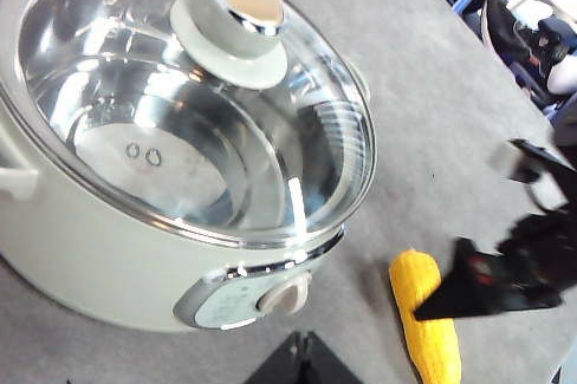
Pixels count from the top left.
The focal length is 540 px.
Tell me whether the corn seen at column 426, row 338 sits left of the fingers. No.
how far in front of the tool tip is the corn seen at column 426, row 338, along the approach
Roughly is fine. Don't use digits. Twenty-nine centimetres.
